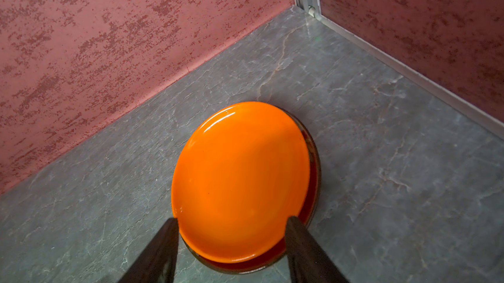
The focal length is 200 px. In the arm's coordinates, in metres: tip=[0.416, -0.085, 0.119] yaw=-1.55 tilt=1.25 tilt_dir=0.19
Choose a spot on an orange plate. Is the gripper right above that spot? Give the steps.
Orange plate: at (240, 177)
Spot straight below the gripper: (276, 259)
Error right in the picture ≈ -0.032 m
Error up in the picture ≈ 0.074 m
Picture right, in the arm's axes = (cos(yaw), sin(yaw)) = (cos(-1.55), sin(-1.55)) = (0.021, -1.000)
Picture up, in the arm's axes = (-sin(yaw), cos(yaw)) = (1.000, 0.021)
Move = error right × picture right + error up × picture up = -0.032 × (0.021, -1.000) + 0.074 × (1.000, 0.021) = (0.073, 0.034) m
Goal = tip + move = (0.416, -0.085) + (0.073, 0.034) = (0.489, -0.051) m
Length of the move = √(0.073² + 0.034²) = 0.081 m
Lined up (within 0.02 m)? 0.081 ≥ 0.02, so no
